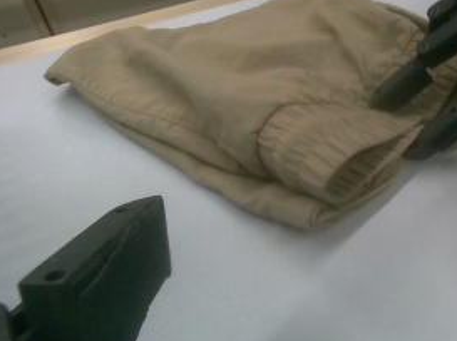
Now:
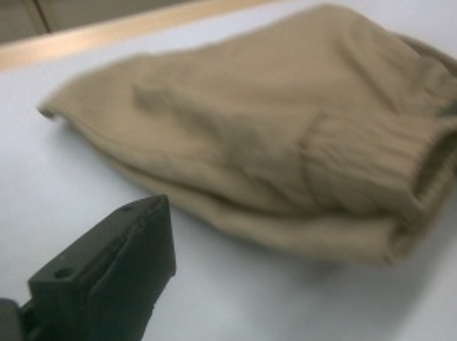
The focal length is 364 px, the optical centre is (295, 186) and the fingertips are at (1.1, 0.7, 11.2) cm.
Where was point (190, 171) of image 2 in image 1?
[172, 133]
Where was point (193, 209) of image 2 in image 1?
[174, 161]
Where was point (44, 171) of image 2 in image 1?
[50, 129]
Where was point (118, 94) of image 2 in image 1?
[113, 60]
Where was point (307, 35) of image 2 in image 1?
[290, 11]
